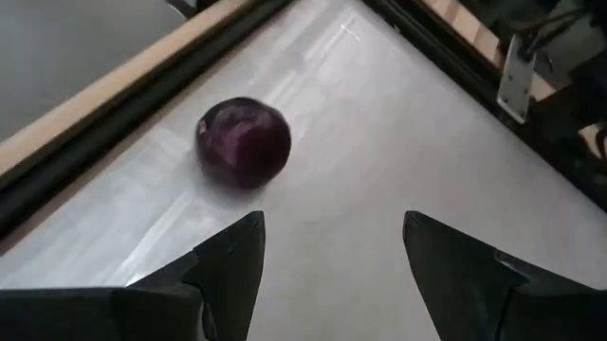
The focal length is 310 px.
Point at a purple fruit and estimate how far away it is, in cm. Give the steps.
Position in the image: (243, 133)
Edge pixels: (199, 121), (285, 161)
Size in the image = √((285 − 199)² + (161 − 121)²) = 95 px
Physical size ≈ 6.7 cm
Distance from the camera = focal length × physical size ÷ size in the image = 310 × 6.7 ÷ 95 = 21.9 cm
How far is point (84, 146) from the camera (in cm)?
20.1
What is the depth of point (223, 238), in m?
0.08
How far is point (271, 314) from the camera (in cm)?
21.9
